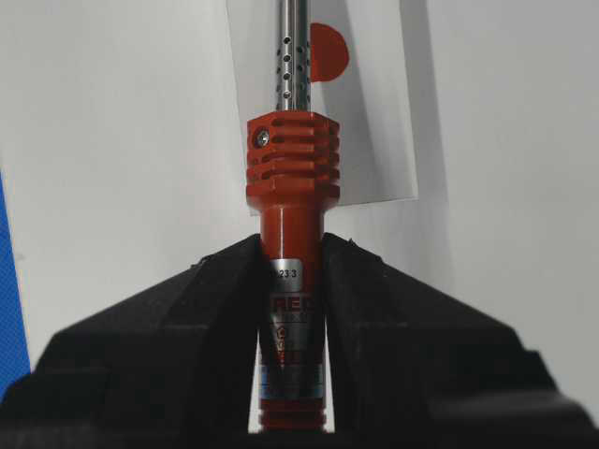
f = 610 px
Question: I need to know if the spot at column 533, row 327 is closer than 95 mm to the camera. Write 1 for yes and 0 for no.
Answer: 0

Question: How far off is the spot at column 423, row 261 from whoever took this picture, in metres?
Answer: 0.215 m

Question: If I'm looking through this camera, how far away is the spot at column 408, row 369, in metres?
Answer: 0.074 m

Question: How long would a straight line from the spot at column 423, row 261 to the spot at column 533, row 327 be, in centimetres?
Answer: 4.6 cm

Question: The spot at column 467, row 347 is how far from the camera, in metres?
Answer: 0.077 m

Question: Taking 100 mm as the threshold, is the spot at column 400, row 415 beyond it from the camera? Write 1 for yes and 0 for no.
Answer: 0

